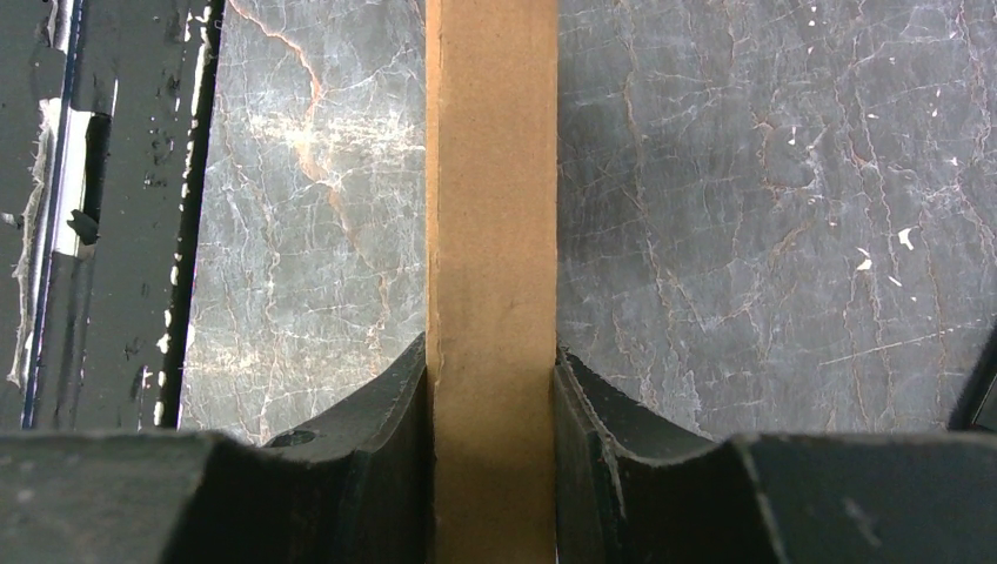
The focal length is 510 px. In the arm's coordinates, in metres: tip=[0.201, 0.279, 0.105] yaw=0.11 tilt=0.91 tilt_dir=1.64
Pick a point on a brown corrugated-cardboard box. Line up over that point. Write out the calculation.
Brown corrugated-cardboard box: at (489, 38)
Going straight down, the gripper lands at: (490, 340)
Error right in the picture ≈ -0.003 m
Error up in the picture ≈ 0.068 m
Picture right, in the arm's axes = (cos(yaw), sin(yaw)) = (cos(0.11), sin(0.11)) = (0.994, 0.110)
Picture up, in the arm's axes = (-sin(yaw), cos(yaw)) = (-0.110, 0.994)
Move = error right · picture right + error up · picture up = -0.003 · (0.994, 0.110) + 0.068 · (-0.110, 0.994) = (-0.010, 0.067) m
New position = tip + move = (0.201, 0.279) + (-0.010, 0.067) = (0.191, 0.346) m
Distance to move = √((-0.010)² + 0.067²) = 0.068 m
Lined up before the move (within 0.02 m)? 0.068 ≥ 0.02, so no
